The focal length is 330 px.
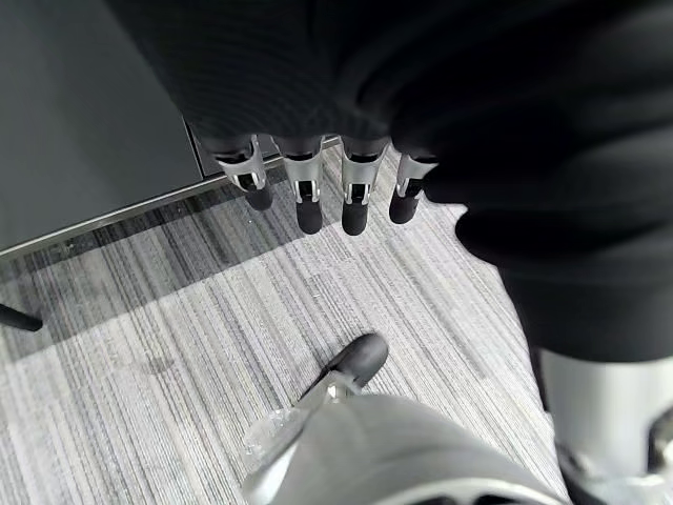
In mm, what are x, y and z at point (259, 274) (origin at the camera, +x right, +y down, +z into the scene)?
(-167, 5, 647)

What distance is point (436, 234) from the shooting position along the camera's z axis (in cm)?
73.7

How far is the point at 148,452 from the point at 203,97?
629 millimetres

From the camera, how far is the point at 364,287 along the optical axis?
659 mm

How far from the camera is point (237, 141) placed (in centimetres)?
10.6

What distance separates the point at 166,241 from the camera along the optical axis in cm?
65.3

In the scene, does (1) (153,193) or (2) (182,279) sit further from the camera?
(2) (182,279)

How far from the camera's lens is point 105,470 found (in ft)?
1.687

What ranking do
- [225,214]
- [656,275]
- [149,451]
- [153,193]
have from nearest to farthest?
[656,275]
[153,193]
[149,451]
[225,214]

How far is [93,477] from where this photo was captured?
509 millimetres

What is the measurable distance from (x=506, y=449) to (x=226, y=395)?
0.499 metres

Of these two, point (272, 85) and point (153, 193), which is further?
point (153, 193)

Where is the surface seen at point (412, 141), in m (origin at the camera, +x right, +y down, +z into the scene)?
(0.013, -0.025, 0.062)

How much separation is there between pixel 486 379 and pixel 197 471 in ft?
1.724

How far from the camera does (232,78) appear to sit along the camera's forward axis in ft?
0.228

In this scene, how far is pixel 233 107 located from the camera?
7.8cm

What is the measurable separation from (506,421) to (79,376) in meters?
0.746

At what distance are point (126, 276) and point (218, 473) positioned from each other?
38.8 centimetres

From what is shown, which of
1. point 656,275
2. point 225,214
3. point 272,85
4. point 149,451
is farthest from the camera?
point 225,214

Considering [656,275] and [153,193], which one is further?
[153,193]

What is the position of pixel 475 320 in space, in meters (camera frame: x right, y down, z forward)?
(0.268, 0.099, 0.668)

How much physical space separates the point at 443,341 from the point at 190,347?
1.539 ft

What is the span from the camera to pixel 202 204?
0.688 m
